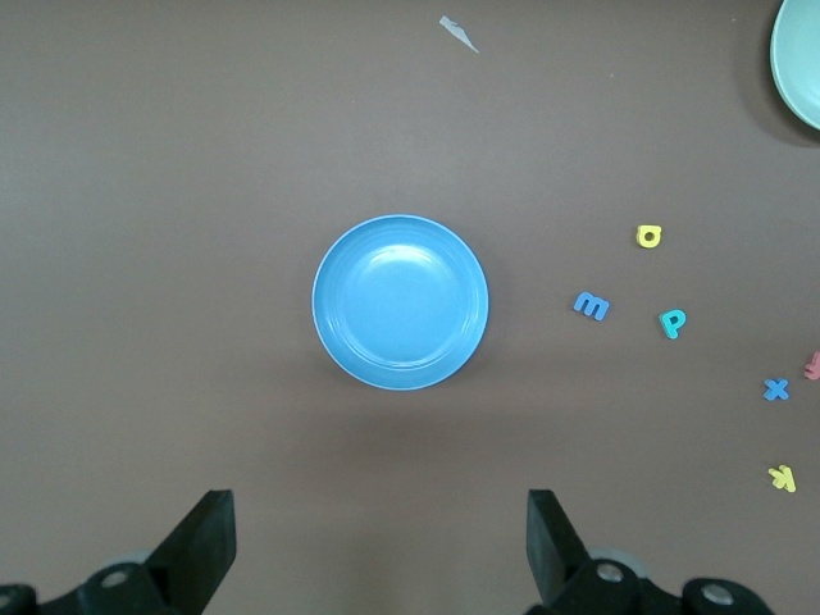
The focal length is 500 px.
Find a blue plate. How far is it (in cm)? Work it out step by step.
Location: (400, 287)
Opposite edges: (400, 215), (400, 390)
Size in pixels = 390 − 215 = 175 px
Physical size ≈ 19.6 cm
Depth = focal length × physical size ÷ size in pixels = 500 × 19.6 ÷ 175 = 56.0 cm
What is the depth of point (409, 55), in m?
0.55
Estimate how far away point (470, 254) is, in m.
0.54
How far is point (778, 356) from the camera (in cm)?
57.3
